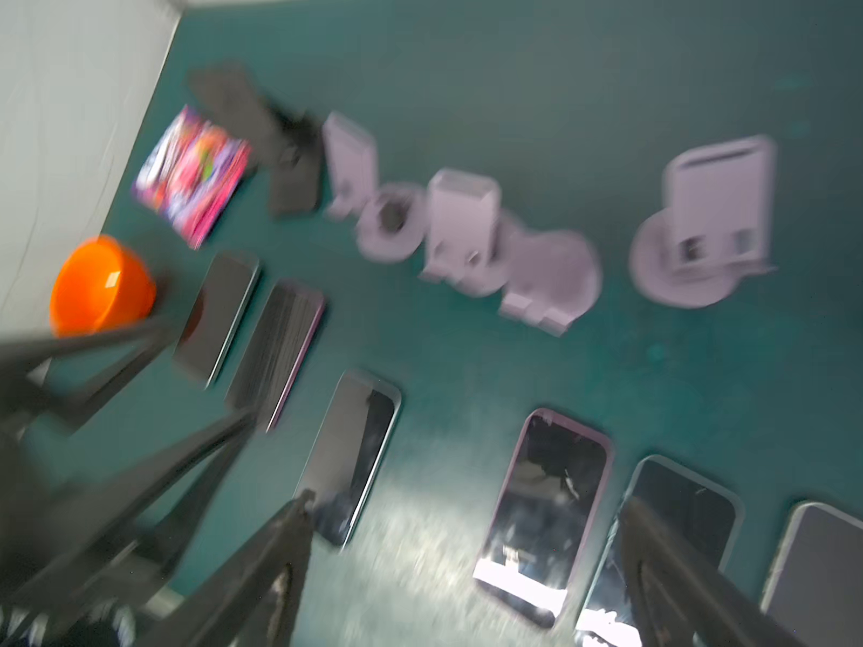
Give the distance from the end effector fingertips to the purple phone @ (549, 497).
[1] 24.3 centimeters [2] 44.8 centimeters [3] 13.2 centimeters
Answer: 1
